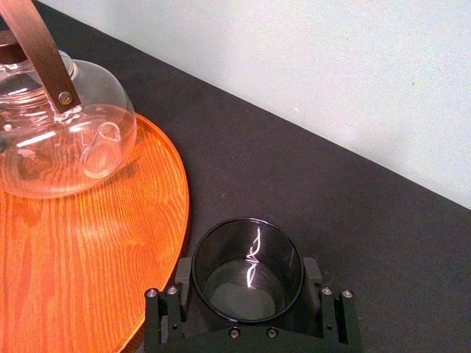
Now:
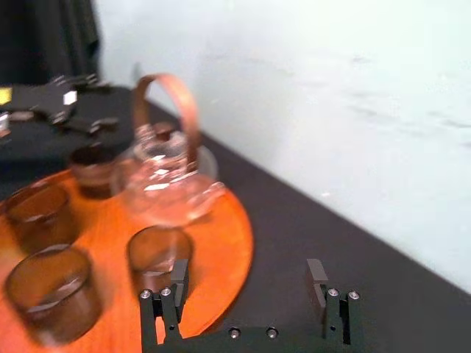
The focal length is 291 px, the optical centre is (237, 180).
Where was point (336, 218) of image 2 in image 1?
[310, 139]
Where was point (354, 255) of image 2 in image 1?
[335, 190]
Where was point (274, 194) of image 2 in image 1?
[225, 119]
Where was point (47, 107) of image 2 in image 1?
out of view
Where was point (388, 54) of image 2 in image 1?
out of view
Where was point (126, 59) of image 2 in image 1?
out of view
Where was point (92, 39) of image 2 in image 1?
out of view
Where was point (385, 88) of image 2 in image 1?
out of view
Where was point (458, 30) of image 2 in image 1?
out of view
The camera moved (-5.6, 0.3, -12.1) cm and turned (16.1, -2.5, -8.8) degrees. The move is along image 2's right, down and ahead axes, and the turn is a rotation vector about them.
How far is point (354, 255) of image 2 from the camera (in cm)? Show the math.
Same point in image 1: (335, 190)
Lens distortion: small
Without the rotation = (335, 190) rotated by (-16.1, 2.5, 8.8) degrees = (346, 293)
Shift in y = 293 - 255 = 38 px
Pixels from centre = 293 - 180 = 113 px
Depth = (focal length · move down - pixels from centre · move ahead) / shift = (291 · 0.3 - 113 · (-12.1)) / 38 = (87.3 - (-1367.3)) / 38 = 1454.6 / 38 = 38.3 cm
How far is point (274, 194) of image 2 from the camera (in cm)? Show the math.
Same point in image 1: (225, 119)
Lens distortion: small
Without the rotation = (225, 119) rotated by (-16.1, 2.5, 8.8) degrees = (241, 201)
Shift in x = 241 - 274 = -33 px
Pixels from centre = 241 - 237 = 4 px
Depth = (focal length · move right - pixels from centre · move ahead) / shift = (291 · (-5.6) - 4 · (-12.1)) / (-33) = (-1629.6 - (-48.4)) / (-33) = -1581.2 / (-33) = 47.9 cm
